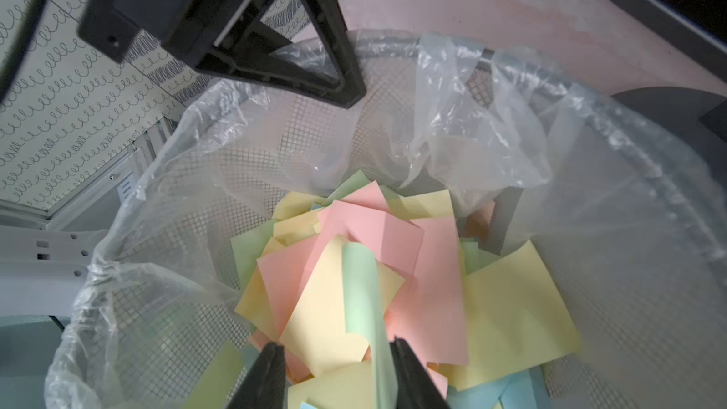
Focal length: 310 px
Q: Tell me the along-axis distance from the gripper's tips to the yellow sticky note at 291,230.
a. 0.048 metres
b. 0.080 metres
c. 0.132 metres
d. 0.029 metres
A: c
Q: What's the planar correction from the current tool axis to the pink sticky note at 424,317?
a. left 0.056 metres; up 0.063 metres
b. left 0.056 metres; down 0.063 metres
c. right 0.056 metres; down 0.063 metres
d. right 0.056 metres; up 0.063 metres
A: c
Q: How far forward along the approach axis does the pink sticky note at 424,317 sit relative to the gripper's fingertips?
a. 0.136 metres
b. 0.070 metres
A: b
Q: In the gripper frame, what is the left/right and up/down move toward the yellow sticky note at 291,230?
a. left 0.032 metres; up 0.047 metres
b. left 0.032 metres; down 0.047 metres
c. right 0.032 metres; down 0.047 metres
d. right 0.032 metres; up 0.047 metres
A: b
